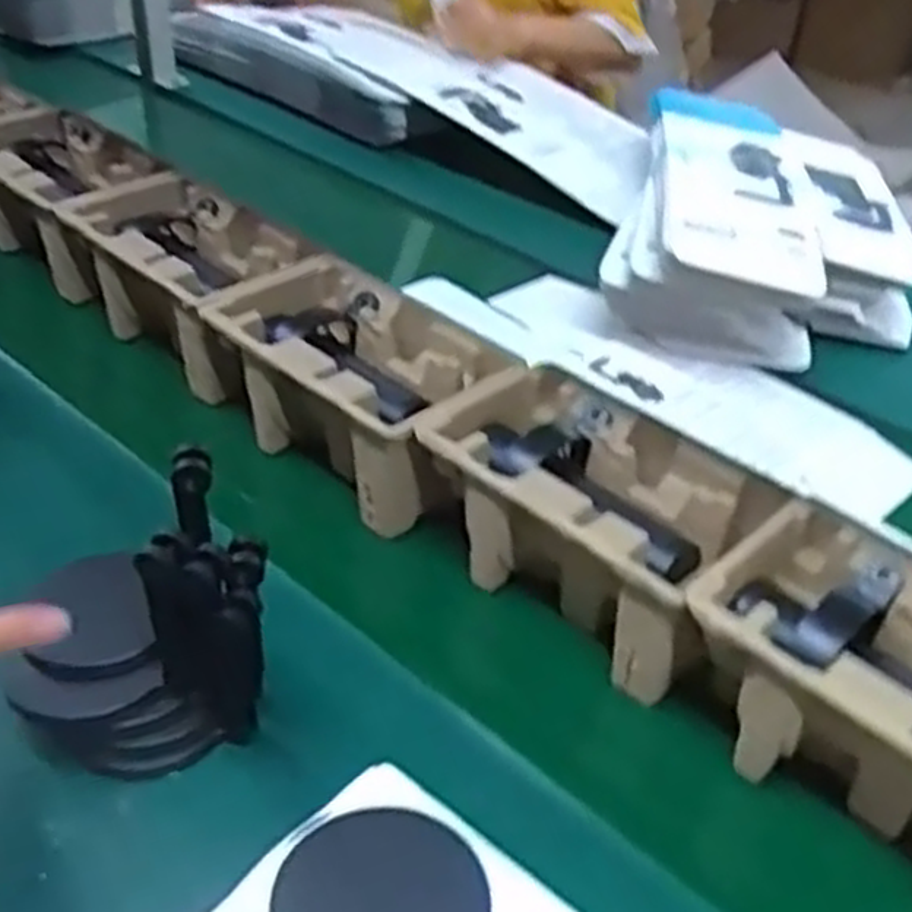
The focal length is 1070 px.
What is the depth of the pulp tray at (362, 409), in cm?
83.2
